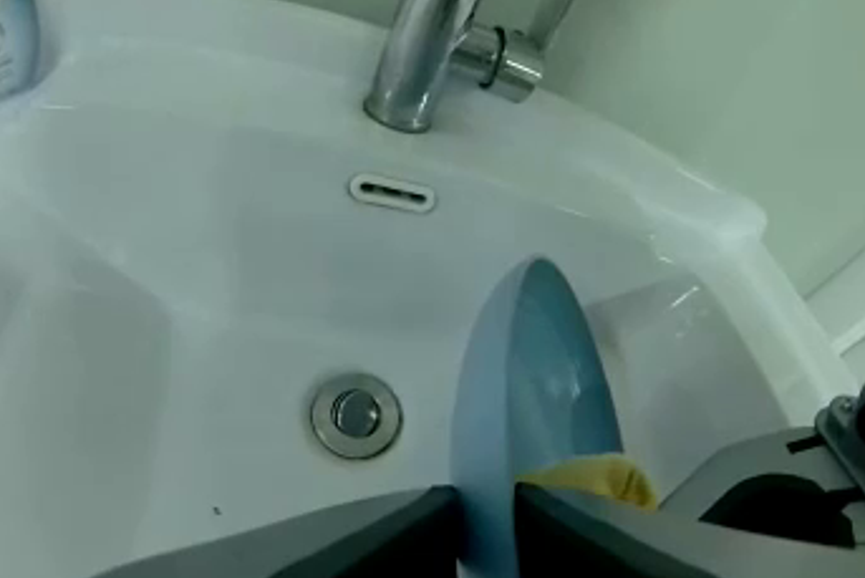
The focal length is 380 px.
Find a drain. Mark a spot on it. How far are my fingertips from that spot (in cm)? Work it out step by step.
Where the fingertips would meet: pixel (504, 472), depth ≈ 11.0 cm
Drain: pixel (354, 407), depth ≈ 25.5 cm
Ahead = object depth − fingertip depth = 25.5 − 11.0 = 14.5 cm
Right of the fingertips ≈ -9.5 cm
Down from the fingertips ≈ 2.4 cm
Total distance = √(ahead² + right² + down²) = √(14.5² + (-9.5)² + 2.4²) = 17.5 cm
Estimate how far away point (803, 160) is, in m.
0.550
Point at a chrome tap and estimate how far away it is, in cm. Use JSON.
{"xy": [437, 39], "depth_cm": 19.8}
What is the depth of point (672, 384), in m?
0.333
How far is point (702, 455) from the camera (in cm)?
29.6
